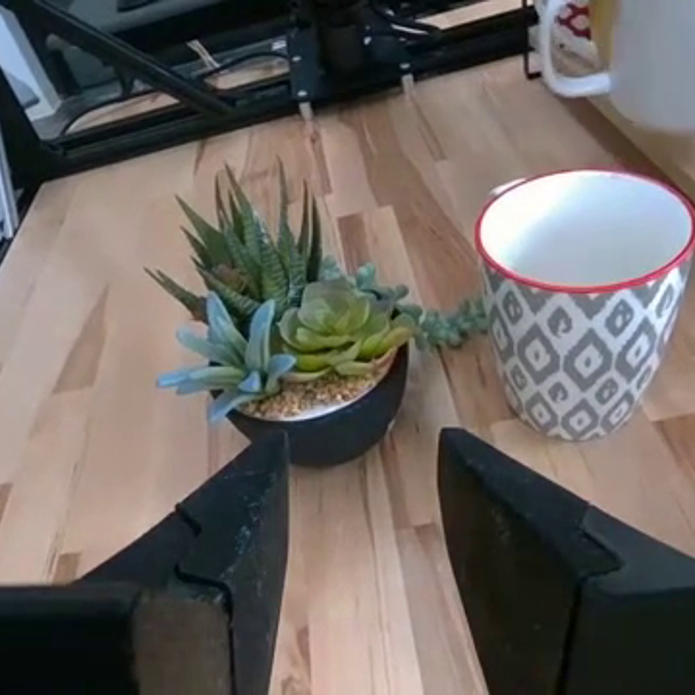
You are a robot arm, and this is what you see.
### Could you check if the spiky plant located at (255, 263) is to the left or right of the white mug located at (686, 80) in this image?
[a] left
[b] right
a

### Can you tell me whether the dark pot located at (333, 437) is within 0.09 meters of the gripper's fingertips in a straight line?
[a] Yes
[b] No
b

### The spiky plant located at (255, 263) remains still. In the picture, must the dark pot located at (333, 437) travel down or up to get to it?
[a] down
[b] up
b

### is the white mug located at (686, 80) down or up from the dark pot located at (333, 437) in the photo? choose one
[a] up
[b] down
a

